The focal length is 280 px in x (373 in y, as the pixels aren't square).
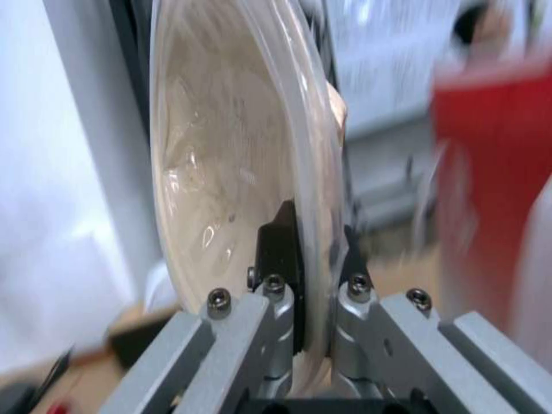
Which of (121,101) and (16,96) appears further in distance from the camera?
(121,101)

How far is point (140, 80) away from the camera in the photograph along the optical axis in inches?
28.83

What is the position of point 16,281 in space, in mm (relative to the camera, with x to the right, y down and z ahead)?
(-623, 136, 658)

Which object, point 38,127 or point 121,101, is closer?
point 38,127

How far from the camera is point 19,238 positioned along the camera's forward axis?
2.110 ft

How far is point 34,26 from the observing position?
575 mm

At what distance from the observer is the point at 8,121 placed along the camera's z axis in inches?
23.85

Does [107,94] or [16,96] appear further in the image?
[107,94]

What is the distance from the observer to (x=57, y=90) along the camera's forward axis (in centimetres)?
59.3

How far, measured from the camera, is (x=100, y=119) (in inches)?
27.35

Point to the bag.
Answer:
(489, 173)

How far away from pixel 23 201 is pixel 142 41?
1.326ft

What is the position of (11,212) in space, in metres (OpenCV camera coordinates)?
(-0.612, 0.012, 0.634)

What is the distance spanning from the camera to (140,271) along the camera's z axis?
76.9 cm

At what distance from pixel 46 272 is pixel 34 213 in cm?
10.8

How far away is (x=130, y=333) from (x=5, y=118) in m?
0.45

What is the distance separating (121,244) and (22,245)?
20.8 centimetres

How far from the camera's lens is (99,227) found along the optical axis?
646 mm
